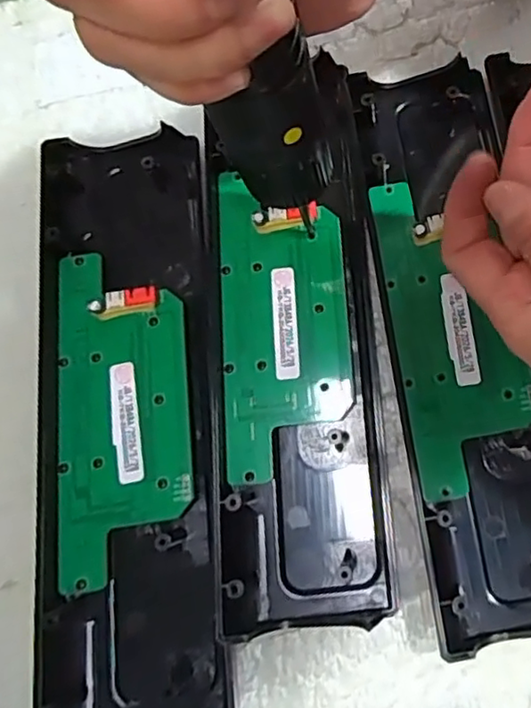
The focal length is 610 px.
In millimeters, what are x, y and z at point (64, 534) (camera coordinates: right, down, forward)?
(-76, 69, 281)

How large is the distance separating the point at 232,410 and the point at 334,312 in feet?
0.20

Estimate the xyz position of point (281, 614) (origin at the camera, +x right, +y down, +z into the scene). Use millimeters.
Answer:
(10, 100, 262)

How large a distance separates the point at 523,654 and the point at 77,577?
17.8cm

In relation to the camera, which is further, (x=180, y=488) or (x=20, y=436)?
(x=20, y=436)

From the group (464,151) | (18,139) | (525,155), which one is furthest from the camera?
(18,139)

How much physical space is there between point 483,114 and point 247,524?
214 mm

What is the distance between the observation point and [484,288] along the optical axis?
0.637ft

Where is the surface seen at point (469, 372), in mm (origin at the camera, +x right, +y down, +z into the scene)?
(87, 7, 250)

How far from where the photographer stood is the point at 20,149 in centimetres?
32.0

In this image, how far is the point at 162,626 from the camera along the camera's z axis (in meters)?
0.27

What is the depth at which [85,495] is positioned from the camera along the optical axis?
0.28m

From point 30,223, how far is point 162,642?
0.19m

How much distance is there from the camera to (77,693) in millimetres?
273

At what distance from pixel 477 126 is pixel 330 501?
0.19 m

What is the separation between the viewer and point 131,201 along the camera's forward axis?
302 millimetres

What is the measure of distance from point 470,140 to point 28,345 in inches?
8.90

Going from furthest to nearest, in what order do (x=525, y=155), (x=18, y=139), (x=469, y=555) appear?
(x=18, y=139) → (x=469, y=555) → (x=525, y=155)

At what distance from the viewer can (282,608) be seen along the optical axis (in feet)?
0.86

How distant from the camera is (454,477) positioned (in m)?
0.25

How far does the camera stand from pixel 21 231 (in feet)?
1.03

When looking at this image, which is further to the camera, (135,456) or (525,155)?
(135,456)
